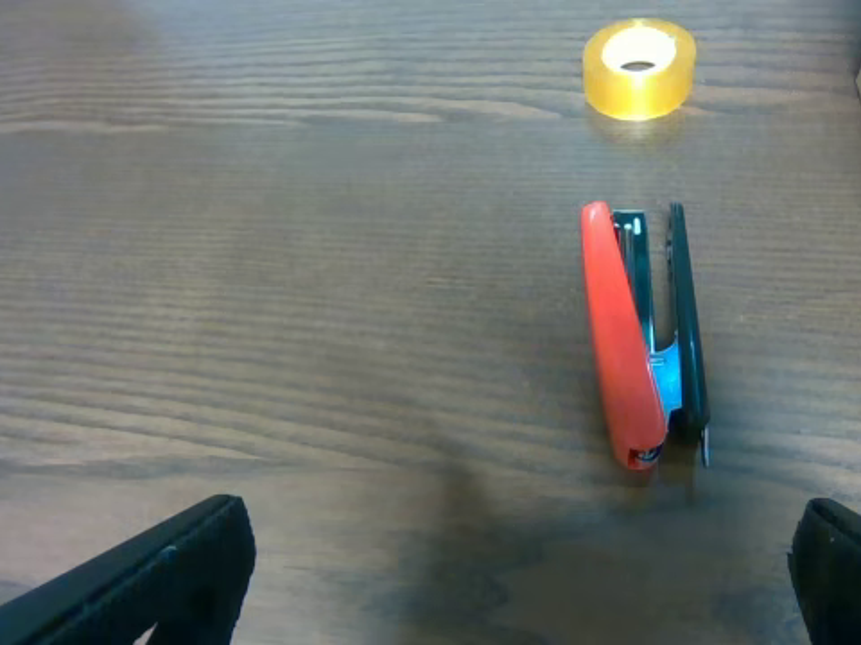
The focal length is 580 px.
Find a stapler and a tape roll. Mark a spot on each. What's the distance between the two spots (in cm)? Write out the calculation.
Stapler: pixel (653, 396), depth ≈ 17.7 cm
Tape roll: pixel (643, 51), depth ≈ 27.6 cm
Difference across the image ≈ 15.3 cm
Depth difference = 27.6 − 17.7 = 9.9 cm
Total distance = √(difference across the image² + depth difference²) = √(15.3² + 9.9²) = 18.2 cm
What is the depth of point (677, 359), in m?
0.186
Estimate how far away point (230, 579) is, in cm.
9.6
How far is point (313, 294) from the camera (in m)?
0.246
